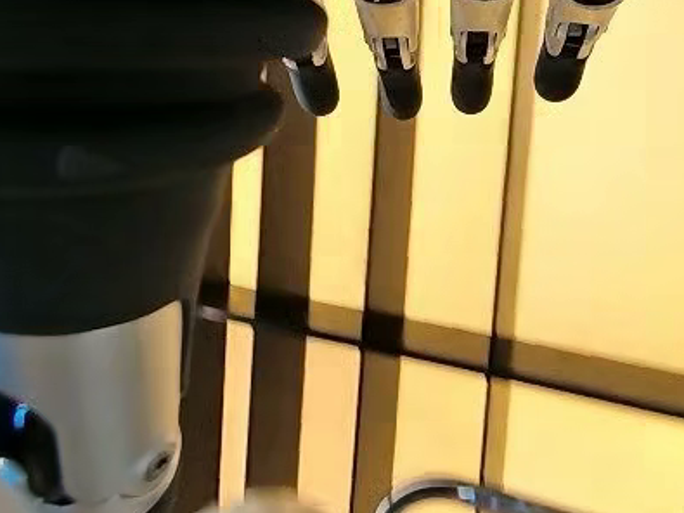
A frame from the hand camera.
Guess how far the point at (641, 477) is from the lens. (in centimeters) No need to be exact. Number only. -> 60
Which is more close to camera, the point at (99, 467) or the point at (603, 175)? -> point at (99, 467)
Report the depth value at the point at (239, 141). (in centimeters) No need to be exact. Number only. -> 7
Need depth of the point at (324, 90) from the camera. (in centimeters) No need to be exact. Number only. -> 16
